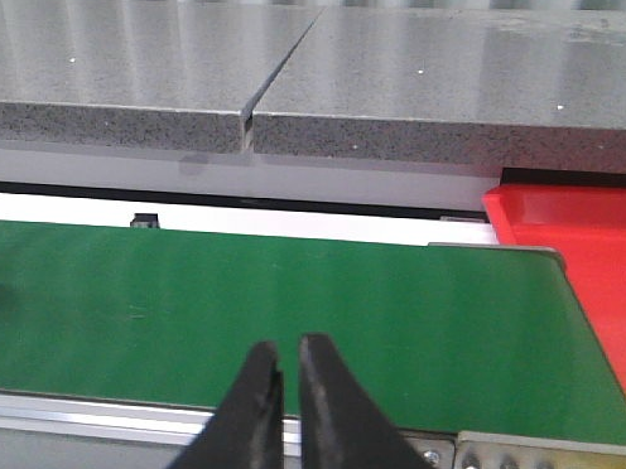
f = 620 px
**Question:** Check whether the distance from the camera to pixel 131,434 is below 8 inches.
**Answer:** nope

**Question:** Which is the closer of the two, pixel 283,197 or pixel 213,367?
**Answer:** pixel 213,367

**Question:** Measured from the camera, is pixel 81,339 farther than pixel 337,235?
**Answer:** nope

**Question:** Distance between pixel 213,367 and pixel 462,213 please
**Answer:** 13.8 inches

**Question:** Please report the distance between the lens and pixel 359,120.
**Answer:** 20.5 inches

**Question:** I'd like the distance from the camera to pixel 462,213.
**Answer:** 22.5 inches

